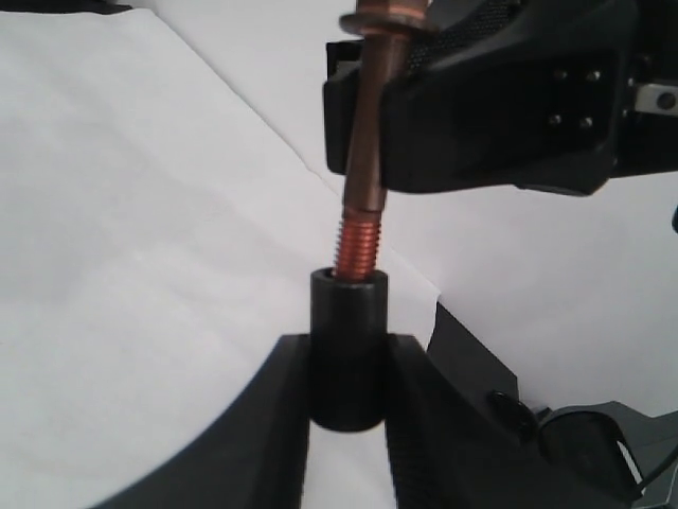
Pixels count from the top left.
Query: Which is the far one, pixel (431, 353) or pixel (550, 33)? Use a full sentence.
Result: Of pixel (431, 353) and pixel (550, 33), the camera is farther from pixel (431, 353).
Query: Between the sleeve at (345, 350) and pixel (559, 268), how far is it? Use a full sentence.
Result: The estimated distance from the sleeve at (345, 350) to pixel (559, 268) is 0.607 meters.
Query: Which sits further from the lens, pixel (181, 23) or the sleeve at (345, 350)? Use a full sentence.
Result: Of the sleeve at (345, 350) and pixel (181, 23), the one sitting further away is pixel (181, 23).
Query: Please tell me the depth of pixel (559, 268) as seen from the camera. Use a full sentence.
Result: Pixel (559, 268) sits 0.649 meters from the camera.
